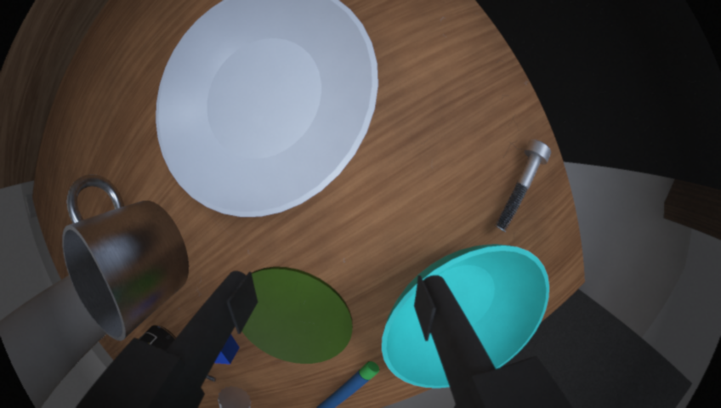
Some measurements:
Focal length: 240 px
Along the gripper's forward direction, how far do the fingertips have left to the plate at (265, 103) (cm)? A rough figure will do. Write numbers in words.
six centimetres

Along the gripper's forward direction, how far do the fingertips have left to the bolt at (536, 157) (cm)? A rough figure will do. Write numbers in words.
five centimetres

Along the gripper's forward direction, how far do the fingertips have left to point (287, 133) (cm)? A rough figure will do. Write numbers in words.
six centimetres

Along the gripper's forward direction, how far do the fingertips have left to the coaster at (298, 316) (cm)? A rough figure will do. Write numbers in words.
five centimetres

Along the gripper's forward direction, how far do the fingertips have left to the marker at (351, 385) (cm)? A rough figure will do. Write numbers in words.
four centimetres

